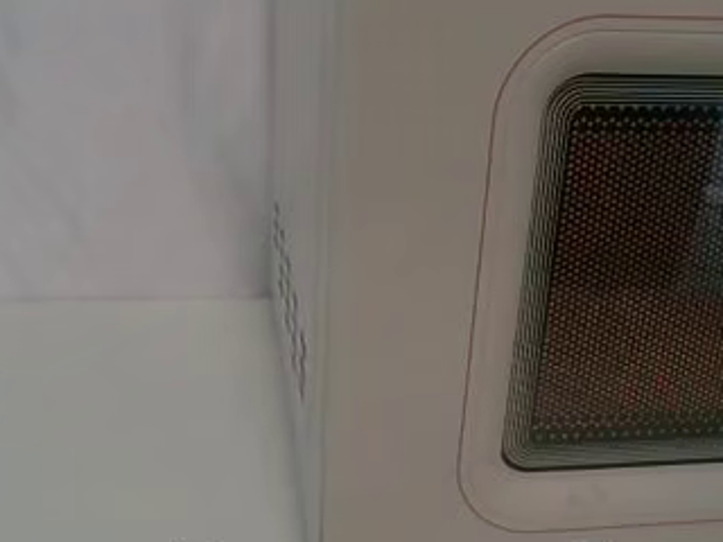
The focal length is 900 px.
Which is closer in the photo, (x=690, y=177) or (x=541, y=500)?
(x=690, y=177)

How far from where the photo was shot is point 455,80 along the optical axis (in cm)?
22.5

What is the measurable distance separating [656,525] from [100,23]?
387 mm

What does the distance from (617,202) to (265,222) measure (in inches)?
13.30

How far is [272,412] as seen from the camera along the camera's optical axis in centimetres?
46.9

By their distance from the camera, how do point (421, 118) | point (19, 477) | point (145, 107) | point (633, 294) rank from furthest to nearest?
point (145, 107) → point (19, 477) → point (633, 294) → point (421, 118)

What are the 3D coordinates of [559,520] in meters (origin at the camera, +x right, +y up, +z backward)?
(0.063, -0.080, -0.290)

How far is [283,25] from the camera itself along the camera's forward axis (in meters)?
0.482

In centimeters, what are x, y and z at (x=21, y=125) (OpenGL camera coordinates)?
(-19.8, 8.5, -51.6)

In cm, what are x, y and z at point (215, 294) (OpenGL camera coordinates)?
(-9.4, -1.5, -57.7)

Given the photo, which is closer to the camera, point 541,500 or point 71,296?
point 541,500

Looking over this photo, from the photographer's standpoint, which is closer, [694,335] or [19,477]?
[694,335]

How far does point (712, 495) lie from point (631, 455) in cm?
3.3

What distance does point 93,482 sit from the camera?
408 mm

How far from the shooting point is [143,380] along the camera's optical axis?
1.593ft

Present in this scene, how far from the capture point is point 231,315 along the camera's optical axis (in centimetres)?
55.8

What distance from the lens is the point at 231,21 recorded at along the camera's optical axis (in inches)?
19.97

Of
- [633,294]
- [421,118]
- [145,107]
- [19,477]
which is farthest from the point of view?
[145,107]

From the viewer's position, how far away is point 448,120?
0.229m

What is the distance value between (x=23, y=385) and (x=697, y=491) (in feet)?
1.119

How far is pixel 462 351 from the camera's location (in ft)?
0.847

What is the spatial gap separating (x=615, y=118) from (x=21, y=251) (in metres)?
0.417

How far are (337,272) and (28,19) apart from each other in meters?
0.337
